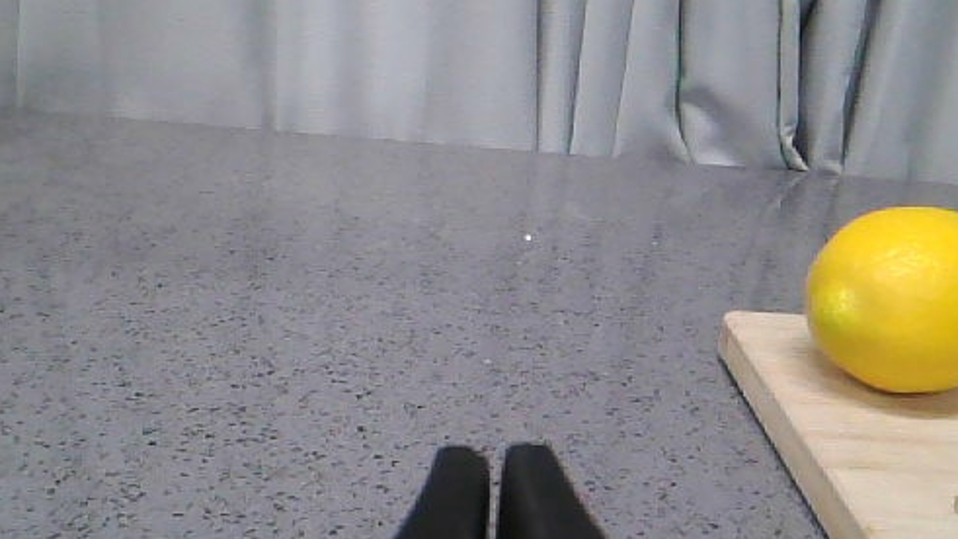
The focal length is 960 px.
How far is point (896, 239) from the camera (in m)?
0.33
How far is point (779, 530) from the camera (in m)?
0.29
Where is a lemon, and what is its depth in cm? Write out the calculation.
Position in the image: (919, 299)
Endpoints: (920, 207), (920, 393)
Size in the image = 393 − 207 = 186 px
Actual size ≈ 6.4 cm
Distance from the camera = focal length × actual size ÷ size in the image = 960 × 6.4 ÷ 186 = 33.0 cm
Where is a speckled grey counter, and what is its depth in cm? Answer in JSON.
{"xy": [225, 358], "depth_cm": 36.6}
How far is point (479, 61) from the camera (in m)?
0.70
